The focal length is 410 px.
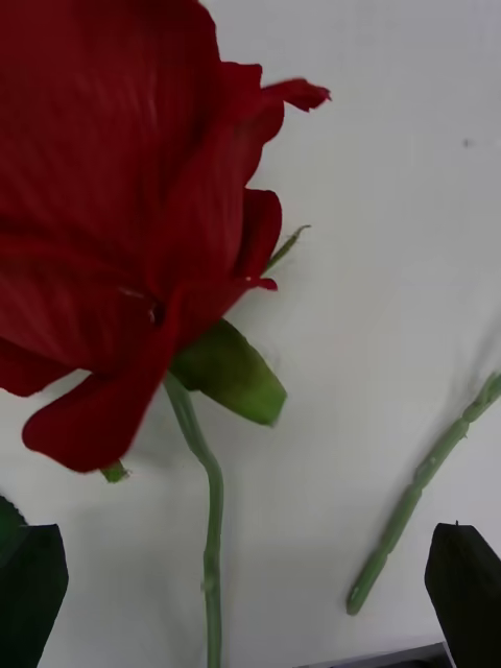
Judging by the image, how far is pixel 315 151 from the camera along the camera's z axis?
0.411 ft

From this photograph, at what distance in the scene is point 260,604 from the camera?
16.3 cm

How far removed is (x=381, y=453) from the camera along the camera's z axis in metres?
0.160

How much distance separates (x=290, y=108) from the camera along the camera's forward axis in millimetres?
120

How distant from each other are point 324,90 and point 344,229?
42 mm

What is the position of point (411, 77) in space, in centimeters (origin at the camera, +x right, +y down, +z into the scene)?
(5.1, -8.1, 12.7)

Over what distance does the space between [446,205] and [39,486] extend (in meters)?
0.164

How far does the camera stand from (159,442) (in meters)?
0.135

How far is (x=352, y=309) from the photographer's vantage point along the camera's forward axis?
0.464 feet

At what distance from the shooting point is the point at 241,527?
0.496ft

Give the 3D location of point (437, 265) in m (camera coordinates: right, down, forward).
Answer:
(0.068, -0.025, 0.146)

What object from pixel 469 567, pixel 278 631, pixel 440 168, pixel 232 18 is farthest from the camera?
pixel 278 631

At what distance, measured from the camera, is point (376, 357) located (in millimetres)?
149

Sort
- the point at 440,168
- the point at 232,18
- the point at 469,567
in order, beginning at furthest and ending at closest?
the point at 440,168 → the point at 232,18 → the point at 469,567

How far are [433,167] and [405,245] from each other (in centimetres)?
2.7

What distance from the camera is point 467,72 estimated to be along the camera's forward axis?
132 mm

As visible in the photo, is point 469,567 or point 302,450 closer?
point 469,567

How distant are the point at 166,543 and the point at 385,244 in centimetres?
12.9

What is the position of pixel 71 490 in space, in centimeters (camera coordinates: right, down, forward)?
(-5.7, 5.0, 13.1)

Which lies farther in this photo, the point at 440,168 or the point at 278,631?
the point at 278,631

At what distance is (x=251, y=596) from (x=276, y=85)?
0.181 m

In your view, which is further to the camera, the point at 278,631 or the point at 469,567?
the point at 278,631

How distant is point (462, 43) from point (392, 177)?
0.153 feet
